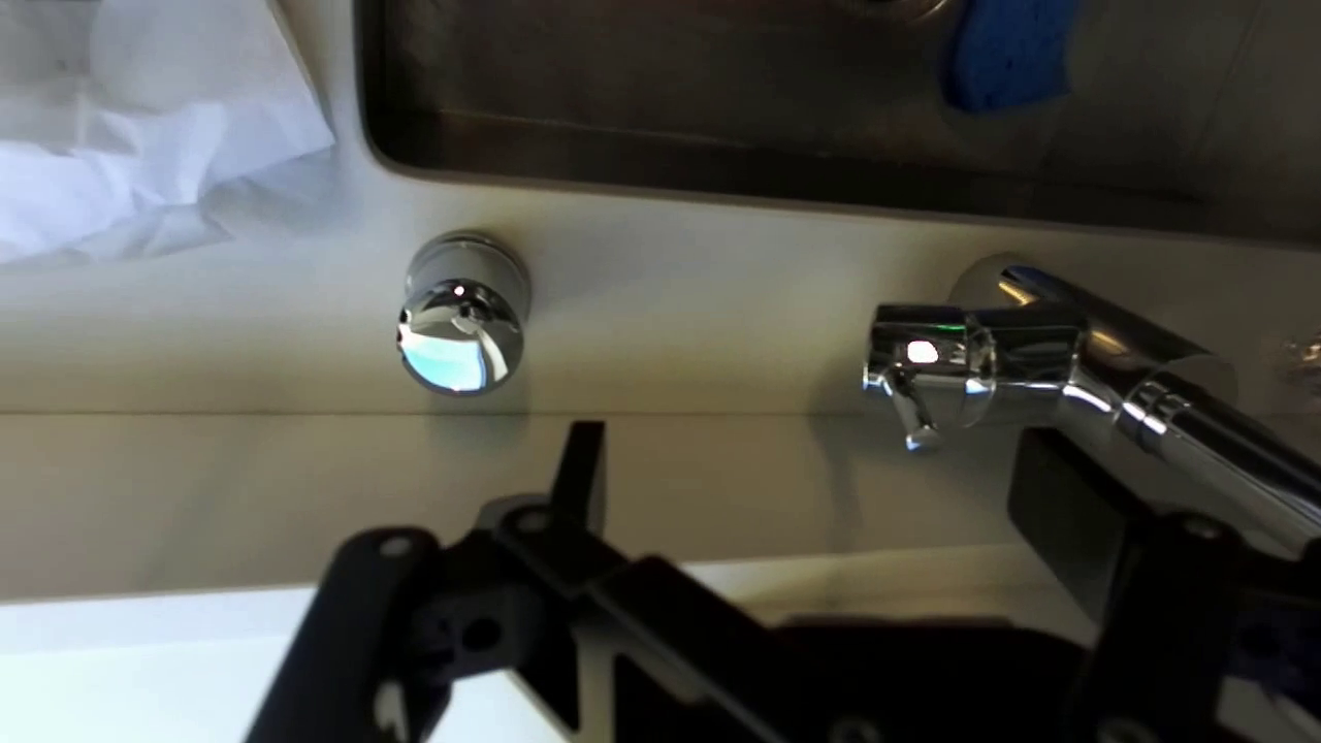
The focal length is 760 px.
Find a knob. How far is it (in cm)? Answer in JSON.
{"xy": [465, 285], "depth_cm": 24.7}
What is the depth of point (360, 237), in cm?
27.8
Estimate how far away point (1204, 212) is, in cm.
54.1
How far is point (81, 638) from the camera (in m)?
0.214
